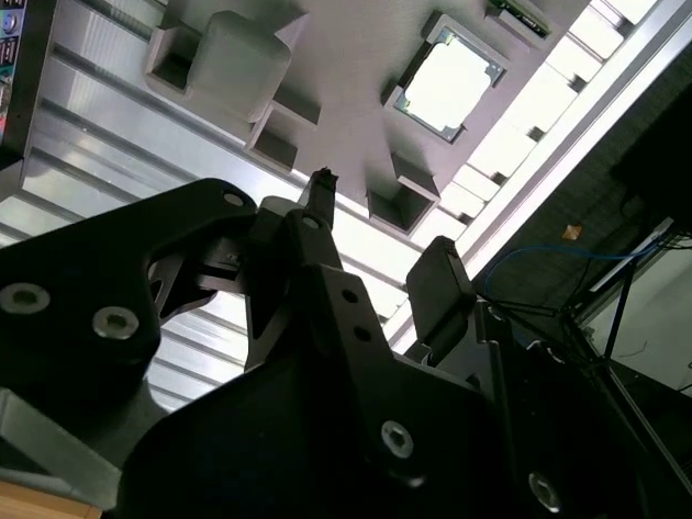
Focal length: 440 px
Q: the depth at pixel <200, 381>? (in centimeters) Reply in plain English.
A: From the lens, pixel <200, 381> is about 44.3cm away.
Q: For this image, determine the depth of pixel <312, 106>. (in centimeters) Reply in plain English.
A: Relative to the camera, pixel <312, 106> sits at a depth of 28.3cm.
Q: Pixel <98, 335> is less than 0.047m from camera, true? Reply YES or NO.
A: NO
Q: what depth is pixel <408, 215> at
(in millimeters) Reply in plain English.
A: The range from the camera to pixel <408, 215> is 309mm.
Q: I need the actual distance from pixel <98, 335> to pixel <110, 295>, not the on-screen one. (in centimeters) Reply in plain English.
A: From pixel <98, 335> to pixel <110, 295> it is 0.9cm.
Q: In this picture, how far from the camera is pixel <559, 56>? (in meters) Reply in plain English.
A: Seen from the camera, pixel <559, 56> lies at a depth of 0.278m.
